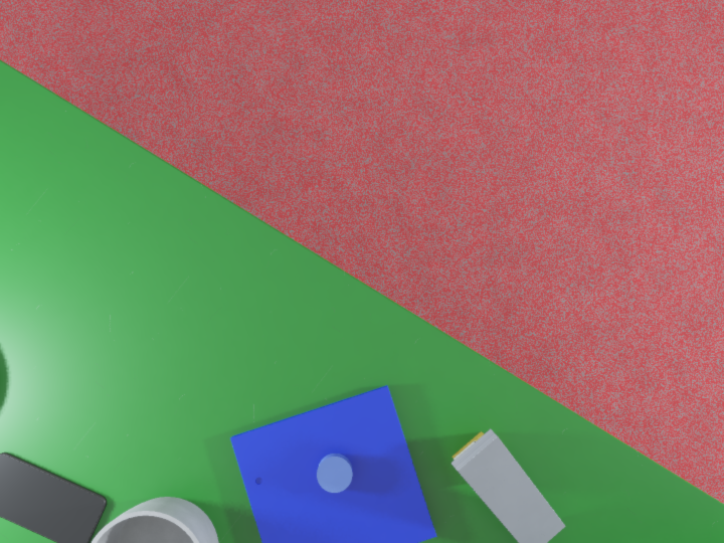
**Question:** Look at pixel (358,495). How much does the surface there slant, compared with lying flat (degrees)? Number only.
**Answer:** 0

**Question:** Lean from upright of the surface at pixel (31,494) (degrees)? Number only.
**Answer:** 90

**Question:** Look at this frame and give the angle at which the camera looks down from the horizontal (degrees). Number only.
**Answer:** 85

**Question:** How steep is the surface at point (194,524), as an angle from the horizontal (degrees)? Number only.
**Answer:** 89

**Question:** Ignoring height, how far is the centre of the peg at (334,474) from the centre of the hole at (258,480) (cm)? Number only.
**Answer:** 9

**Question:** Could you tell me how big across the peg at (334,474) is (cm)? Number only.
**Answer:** 4

